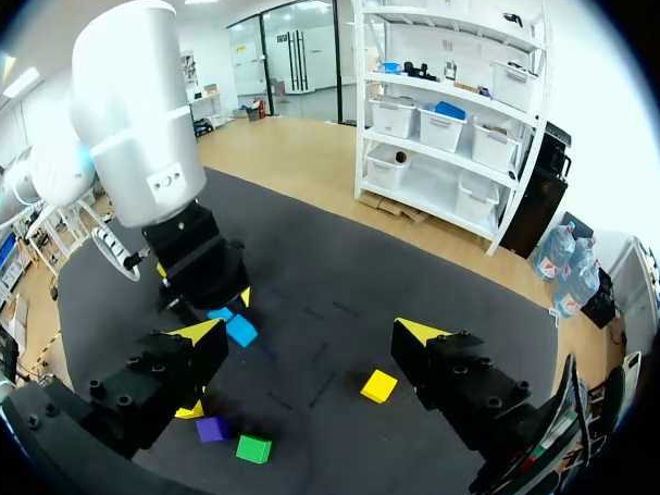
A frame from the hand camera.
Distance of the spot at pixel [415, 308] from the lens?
325 mm
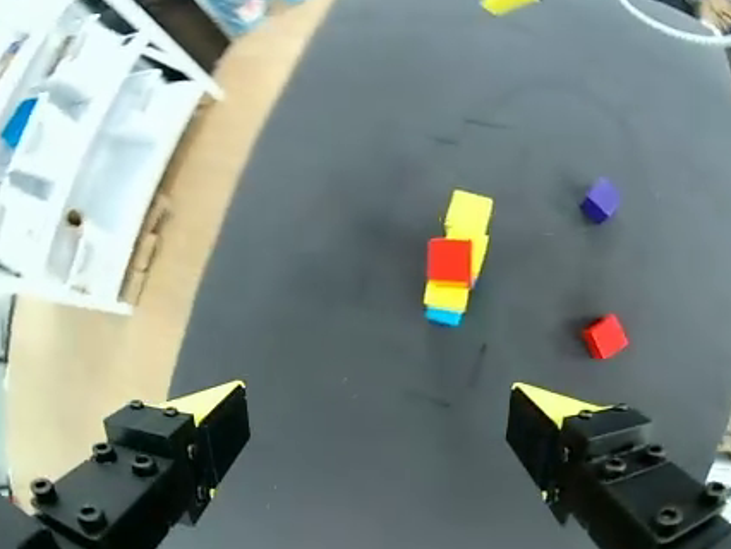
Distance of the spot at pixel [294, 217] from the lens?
412 mm
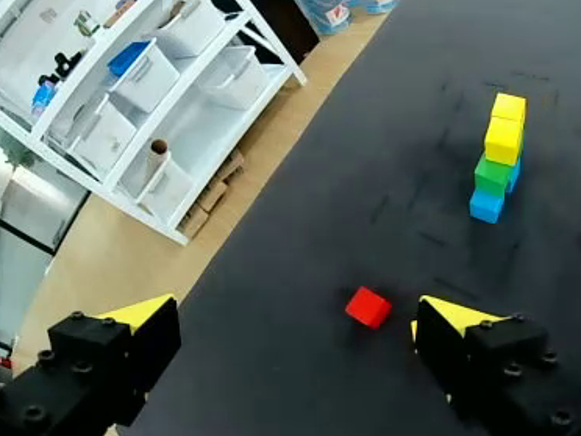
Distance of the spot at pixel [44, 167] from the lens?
2203 mm
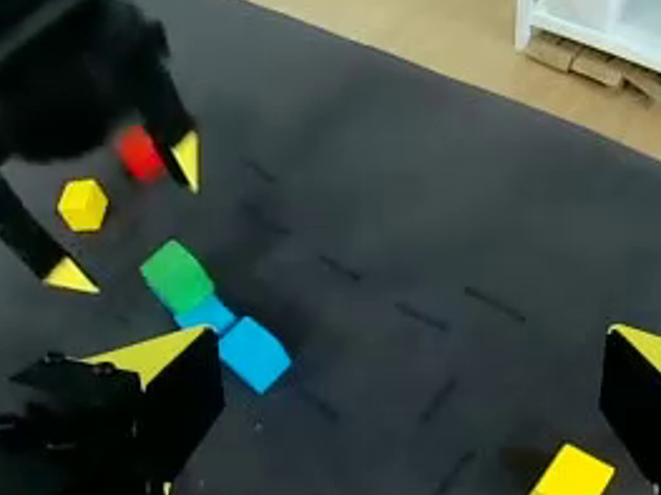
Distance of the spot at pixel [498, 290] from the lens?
328 mm
